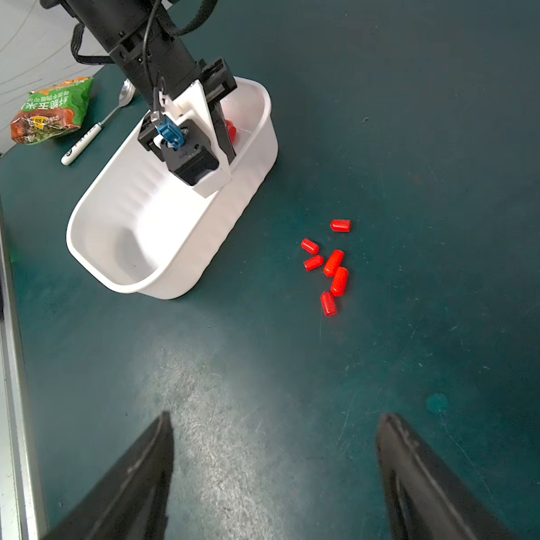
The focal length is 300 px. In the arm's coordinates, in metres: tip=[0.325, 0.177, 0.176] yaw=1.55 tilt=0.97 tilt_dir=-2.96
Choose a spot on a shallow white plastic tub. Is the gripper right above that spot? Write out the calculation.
Shallow white plastic tub: at (146, 231)
Going straight down, the gripper lands at: (329, 435)
Gap right in the picture: about -0.220 m
Gap up in the picture: about 0.216 m
Picture right, in the arm's axes = (cos(yaw), sin(yaw)) = (cos(1.55), sin(1.55)) = (0.021, 1.000)
Picture up, in the arm's axes = (-sin(yaw), cos(yaw)) = (-1.000, 0.021)
Move = gap right * picture right + gap up * picture up = -0.220 * (0.021, 1.000) + 0.216 * (-1.000, 0.021) = (-0.221, -0.215) m
Target = tip + move = (0.325, 0.177) + (-0.221, -0.215) = (0.104, -0.038) m
Distance to move = sqrt((-0.221)^2 + (-0.215)^2) = 0.308 m
Lined up (within 0.02 m)? 0.308 >= 0.02, so no
